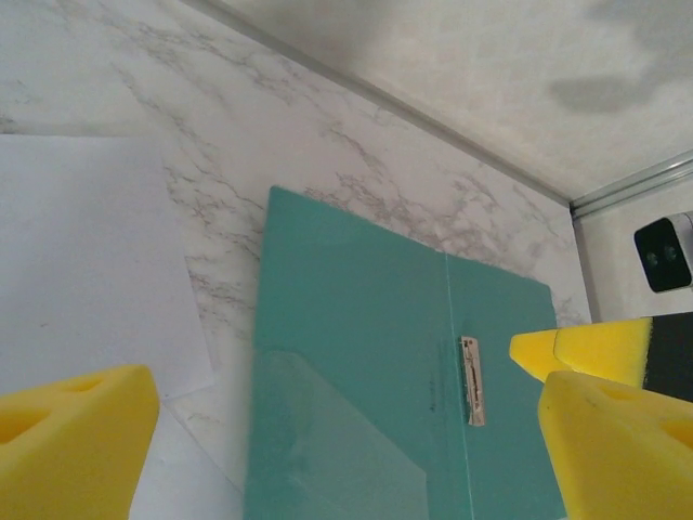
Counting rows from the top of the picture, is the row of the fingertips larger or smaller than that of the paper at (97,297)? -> larger
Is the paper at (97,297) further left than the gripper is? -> yes
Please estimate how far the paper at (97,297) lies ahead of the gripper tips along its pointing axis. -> around 176 millimetres
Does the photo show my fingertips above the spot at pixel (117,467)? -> yes
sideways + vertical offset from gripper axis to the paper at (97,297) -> left by 181 millimetres; down by 100 millimetres
